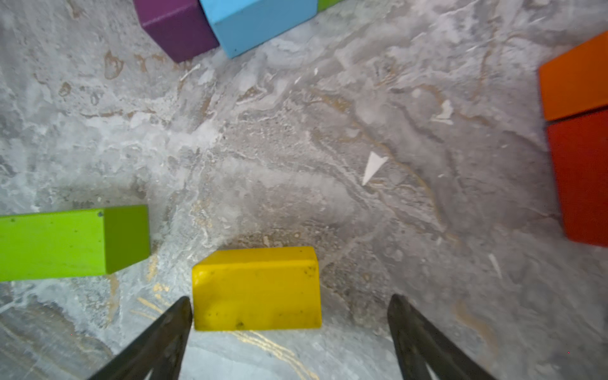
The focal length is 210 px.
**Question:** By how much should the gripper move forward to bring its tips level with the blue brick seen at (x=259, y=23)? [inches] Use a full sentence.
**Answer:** The fingertips would come level with the blue brick seen at (x=259, y=23) after a forward move of 2.9 in.

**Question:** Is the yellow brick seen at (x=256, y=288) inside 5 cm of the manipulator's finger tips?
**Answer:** Yes

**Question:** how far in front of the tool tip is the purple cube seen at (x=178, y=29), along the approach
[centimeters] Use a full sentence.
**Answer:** The approach-axis offset between the TCP and the purple cube seen at (x=178, y=29) is 6.7 cm.

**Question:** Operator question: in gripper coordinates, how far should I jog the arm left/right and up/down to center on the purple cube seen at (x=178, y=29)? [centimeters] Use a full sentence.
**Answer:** The in-plane displacement from the gripper axis to the purple cube seen at (x=178, y=29) amounts to 5.9 cm left and 10.7 cm up.

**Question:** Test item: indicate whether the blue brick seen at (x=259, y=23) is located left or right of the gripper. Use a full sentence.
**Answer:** In the photo, the blue brick seen at (x=259, y=23) is found to the left of the gripper.

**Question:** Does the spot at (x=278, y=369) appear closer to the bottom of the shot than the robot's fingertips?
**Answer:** Yes.

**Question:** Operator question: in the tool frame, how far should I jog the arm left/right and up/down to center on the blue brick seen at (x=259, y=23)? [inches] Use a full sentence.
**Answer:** Aligning the claw with the blue brick seen at (x=259, y=23) in the gripper frame takes 0.7 in left and 4.3 in up.

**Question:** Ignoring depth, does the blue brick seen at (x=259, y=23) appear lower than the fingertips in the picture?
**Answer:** No.

